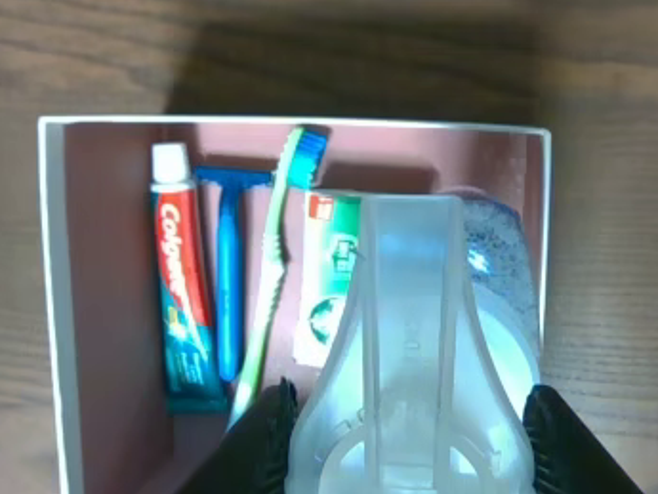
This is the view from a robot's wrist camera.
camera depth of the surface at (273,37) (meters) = 0.310
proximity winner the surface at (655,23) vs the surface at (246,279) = surface at (655,23)
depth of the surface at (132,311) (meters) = 0.318
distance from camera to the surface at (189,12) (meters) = 0.318
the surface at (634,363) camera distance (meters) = 0.298
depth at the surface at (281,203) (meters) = 0.315
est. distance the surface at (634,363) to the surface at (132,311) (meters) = 0.250
